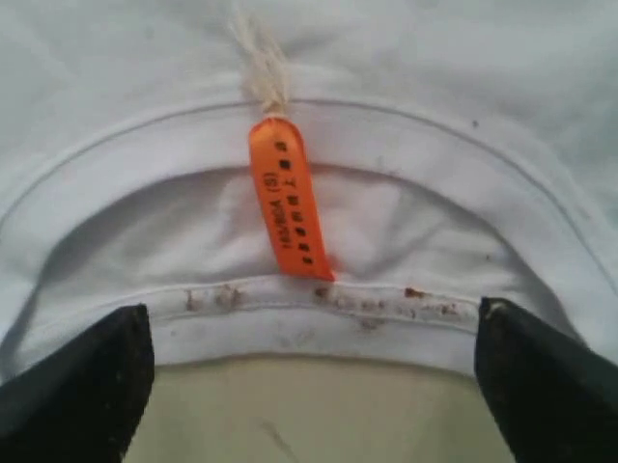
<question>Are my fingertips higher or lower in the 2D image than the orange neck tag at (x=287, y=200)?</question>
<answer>In the 2D image, the fingertips appear lower than the orange neck tag at (x=287, y=200).</answer>
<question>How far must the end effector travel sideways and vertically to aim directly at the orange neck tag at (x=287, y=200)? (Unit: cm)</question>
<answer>0.7 centimetres left and 3.2 centimetres up to line up with the orange neck tag at (x=287, y=200).</answer>
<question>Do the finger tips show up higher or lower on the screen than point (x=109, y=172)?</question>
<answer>In the photo, the finger tips appear lower than point (x=109, y=172).</answer>
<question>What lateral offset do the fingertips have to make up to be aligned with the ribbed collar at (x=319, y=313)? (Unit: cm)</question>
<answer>Should be 0.2 centimetres right.</answer>
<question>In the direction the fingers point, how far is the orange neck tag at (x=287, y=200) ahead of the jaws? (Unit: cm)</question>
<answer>Estimated 1.1 centimetres.</answer>
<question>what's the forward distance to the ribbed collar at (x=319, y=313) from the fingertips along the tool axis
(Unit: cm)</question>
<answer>Around 2.0 centimetres forward.</answer>
